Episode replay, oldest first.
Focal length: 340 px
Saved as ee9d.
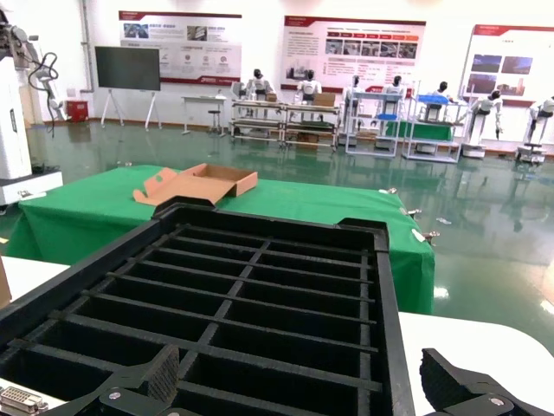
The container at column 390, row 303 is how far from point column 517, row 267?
244 centimeters.
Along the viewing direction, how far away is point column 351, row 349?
29 centimeters.
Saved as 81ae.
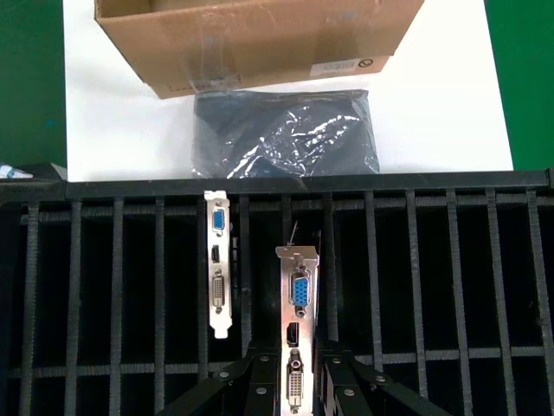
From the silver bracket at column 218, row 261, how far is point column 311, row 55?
26 centimeters.
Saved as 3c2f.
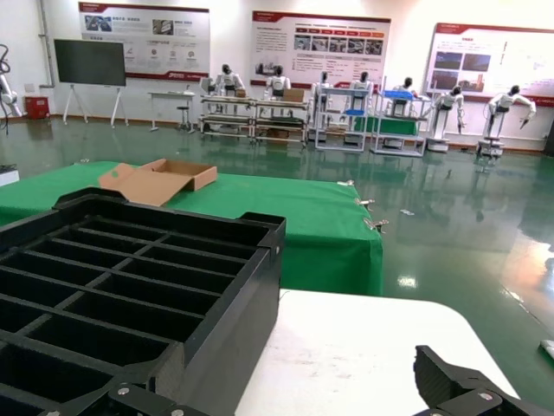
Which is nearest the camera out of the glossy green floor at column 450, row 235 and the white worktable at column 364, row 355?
The white worktable.
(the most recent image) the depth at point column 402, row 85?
526 centimeters.
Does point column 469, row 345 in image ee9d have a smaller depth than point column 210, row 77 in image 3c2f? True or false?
True.
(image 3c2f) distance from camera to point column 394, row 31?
526 centimeters.
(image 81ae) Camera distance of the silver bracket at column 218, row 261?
29 centimeters.
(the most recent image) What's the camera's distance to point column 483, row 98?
527 centimeters.
